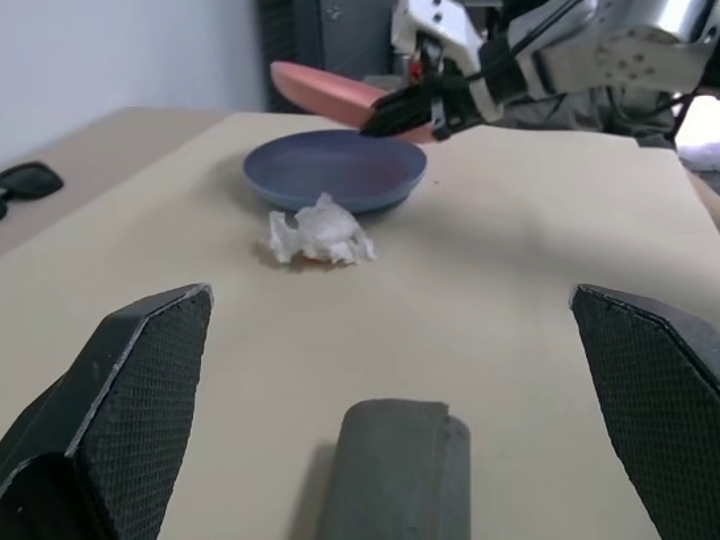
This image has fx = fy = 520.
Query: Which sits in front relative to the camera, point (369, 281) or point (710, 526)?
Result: It looks like point (710, 526) is nearer.
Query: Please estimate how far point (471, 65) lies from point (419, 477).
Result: 0.308 m or so.
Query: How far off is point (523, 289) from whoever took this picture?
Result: It's roughly 0.380 m from the lens.
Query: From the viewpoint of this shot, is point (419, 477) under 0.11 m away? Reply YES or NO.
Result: NO
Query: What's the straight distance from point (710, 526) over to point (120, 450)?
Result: Around 0.074 m.
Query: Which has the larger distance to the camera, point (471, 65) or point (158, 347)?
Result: Point (471, 65).
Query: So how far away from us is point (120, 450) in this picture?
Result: 0.064 m or so.
